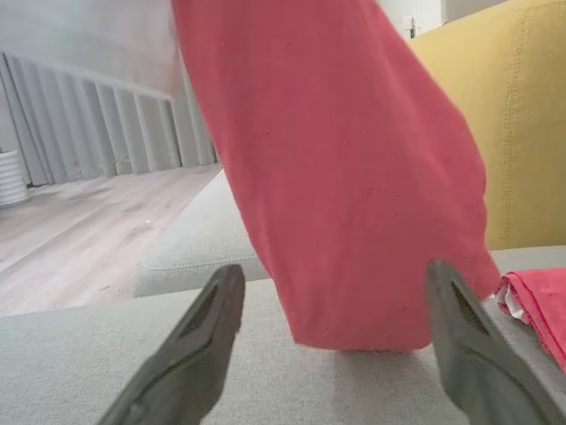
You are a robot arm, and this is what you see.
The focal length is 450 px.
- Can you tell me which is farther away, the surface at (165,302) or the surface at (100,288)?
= surface at (100,288)
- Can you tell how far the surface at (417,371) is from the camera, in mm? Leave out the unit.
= 308
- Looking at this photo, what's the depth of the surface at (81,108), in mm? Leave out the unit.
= 4008
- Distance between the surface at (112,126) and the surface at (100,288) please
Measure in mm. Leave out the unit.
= 2736
